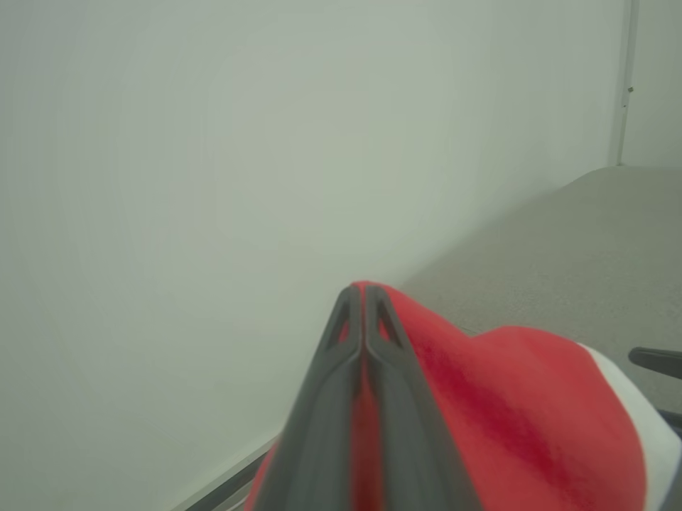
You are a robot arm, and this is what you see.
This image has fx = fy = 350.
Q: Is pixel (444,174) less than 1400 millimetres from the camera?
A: yes
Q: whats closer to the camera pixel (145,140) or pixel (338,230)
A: pixel (145,140)
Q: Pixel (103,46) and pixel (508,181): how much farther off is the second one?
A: 626 millimetres
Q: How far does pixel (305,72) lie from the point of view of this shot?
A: 601 millimetres
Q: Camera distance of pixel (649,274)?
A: 514 millimetres
